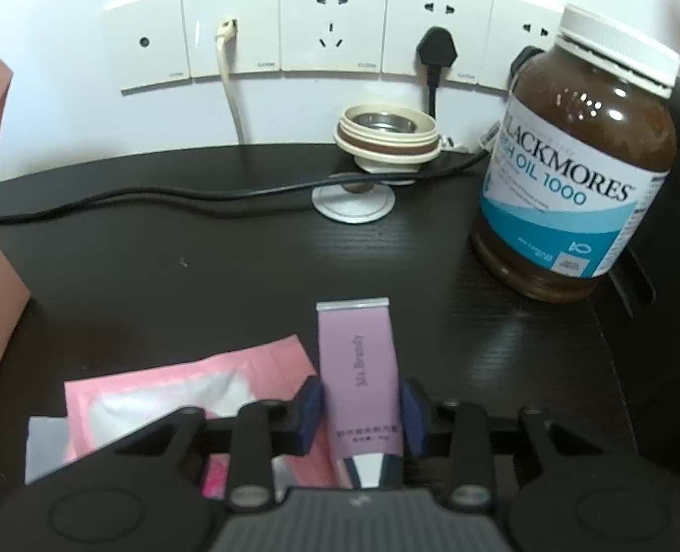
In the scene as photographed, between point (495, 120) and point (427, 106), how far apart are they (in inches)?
2.64

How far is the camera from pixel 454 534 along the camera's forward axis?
0.043m

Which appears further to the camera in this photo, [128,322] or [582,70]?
[128,322]

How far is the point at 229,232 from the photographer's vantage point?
247mm

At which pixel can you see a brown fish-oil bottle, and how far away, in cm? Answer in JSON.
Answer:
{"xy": [572, 176], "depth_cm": 14.3}

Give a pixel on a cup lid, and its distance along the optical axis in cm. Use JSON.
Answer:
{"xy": [385, 140], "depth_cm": 26.2}

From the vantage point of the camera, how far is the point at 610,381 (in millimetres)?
169

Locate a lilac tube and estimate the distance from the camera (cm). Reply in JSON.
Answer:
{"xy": [357, 352], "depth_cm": 14.4}

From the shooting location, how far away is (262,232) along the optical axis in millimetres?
246

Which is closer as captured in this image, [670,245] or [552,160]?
[552,160]

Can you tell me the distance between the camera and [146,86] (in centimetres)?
29.4

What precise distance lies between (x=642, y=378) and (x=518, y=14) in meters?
0.295

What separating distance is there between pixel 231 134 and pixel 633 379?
1.276 feet

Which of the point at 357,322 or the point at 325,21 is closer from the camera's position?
the point at 357,322

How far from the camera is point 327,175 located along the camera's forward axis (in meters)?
0.291

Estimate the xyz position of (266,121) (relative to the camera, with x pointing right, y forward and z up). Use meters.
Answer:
(-0.069, 0.325, 0.145)

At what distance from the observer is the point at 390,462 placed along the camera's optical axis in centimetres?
12.0

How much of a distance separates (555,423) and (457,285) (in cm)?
14.6

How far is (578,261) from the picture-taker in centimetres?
17.1

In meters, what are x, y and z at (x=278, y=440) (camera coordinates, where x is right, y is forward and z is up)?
(-0.016, 0.088, -0.042)
